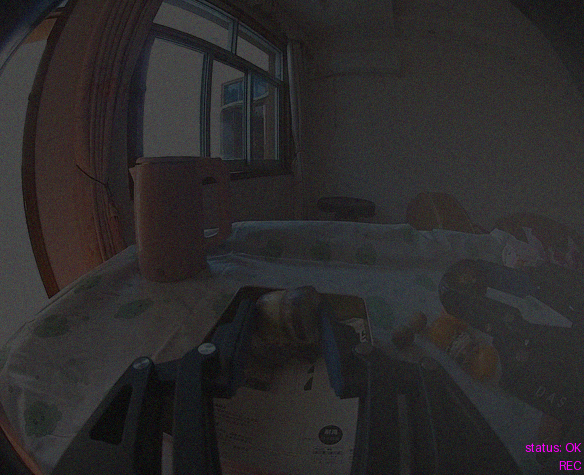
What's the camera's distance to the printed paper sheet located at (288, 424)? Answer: 0.139 meters.
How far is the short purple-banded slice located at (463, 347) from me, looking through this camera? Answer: 0.167 meters.
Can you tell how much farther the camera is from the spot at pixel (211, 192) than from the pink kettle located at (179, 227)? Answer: 1.011 meters.
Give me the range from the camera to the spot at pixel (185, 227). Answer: 0.350 meters.
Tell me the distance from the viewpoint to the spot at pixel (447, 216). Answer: 1.115 meters.
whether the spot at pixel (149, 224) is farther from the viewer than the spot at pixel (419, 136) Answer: Nope.
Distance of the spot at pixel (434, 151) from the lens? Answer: 1.869 meters.
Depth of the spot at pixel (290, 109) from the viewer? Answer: 2.045 meters.
